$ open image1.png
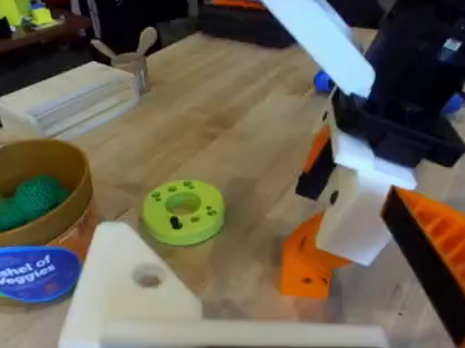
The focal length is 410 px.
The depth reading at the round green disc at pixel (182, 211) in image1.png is 440 mm.
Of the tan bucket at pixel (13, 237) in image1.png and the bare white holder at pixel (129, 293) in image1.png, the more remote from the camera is the tan bucket.
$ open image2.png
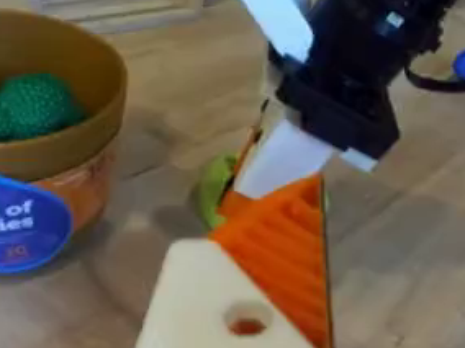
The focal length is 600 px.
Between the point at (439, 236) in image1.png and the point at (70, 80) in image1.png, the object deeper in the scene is the point at (70, 80) in image1.png.
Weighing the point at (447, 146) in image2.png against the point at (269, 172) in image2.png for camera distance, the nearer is the point at (269, 172) in image2.png.
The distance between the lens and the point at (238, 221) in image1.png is 434 mm.
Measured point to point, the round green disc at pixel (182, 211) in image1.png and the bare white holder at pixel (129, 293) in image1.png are 334 mm apart.
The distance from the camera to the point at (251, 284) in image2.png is 119 mm.
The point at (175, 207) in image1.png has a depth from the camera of 442 mm.
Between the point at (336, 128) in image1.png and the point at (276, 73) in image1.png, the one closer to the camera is the point at (336, 128) in image1.png.
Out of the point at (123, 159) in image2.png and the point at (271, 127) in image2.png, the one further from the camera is the point at (123, 159) in image2.png.
